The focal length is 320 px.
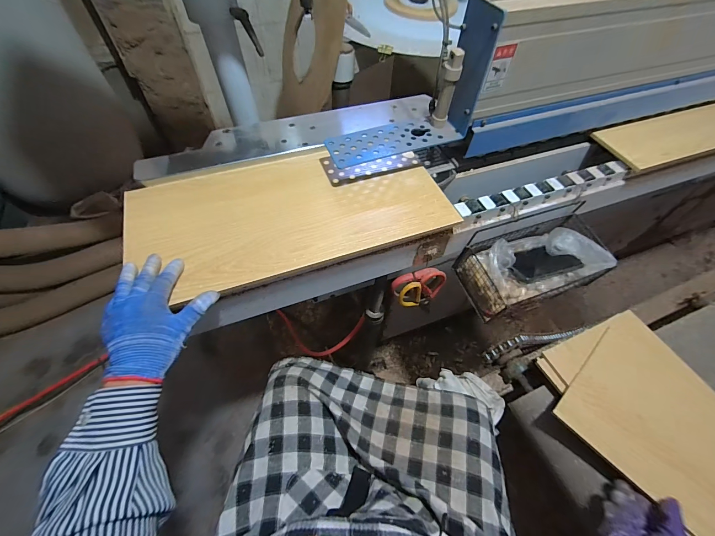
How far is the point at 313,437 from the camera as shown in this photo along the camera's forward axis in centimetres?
53.6

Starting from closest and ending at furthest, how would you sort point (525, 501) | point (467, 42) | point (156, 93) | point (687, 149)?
point (467, 42) → point (687, 149) → point (525, 501) → point (156, 93)

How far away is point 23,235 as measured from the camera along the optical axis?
4.085ft

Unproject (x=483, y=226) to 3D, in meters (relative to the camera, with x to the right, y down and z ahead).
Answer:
(0.225, -0.073, 0.569)

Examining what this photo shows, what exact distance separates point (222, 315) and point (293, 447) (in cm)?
24.4

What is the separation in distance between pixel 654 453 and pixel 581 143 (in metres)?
0.600

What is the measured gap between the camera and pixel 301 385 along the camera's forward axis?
58.3 cm

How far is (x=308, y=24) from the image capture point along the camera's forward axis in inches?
40.80

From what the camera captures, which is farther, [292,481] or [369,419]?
[369,419]

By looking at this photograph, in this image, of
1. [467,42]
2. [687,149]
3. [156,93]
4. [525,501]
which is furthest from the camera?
[156,93]

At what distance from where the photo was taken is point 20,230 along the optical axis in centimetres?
123.8

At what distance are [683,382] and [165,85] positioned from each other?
2.172 metres

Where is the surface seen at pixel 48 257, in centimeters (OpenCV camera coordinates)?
(-128.1, -4.2, 132.4)

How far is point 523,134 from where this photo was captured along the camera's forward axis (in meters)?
0.609

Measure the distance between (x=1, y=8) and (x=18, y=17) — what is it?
45 mm

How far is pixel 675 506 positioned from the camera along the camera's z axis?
1.438ft

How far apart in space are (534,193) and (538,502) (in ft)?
3.664

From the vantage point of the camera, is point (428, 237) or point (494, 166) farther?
point (494, 166)

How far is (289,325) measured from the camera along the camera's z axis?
1.314 meters

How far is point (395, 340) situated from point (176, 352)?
1.113m

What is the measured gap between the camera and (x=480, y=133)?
0.545m

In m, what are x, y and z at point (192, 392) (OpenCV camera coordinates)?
(-0.667, 0.504, 1.291)

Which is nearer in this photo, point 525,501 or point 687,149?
point 687,149
